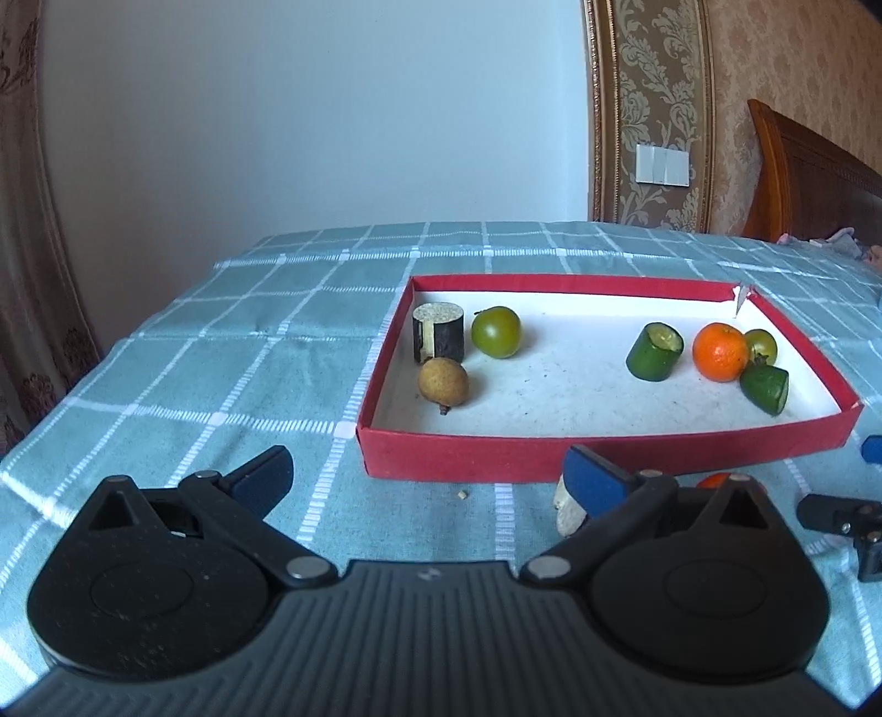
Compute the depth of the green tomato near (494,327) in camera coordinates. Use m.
0.259 m

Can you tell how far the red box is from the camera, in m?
0.318 m

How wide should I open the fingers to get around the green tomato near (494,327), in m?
0.032 m

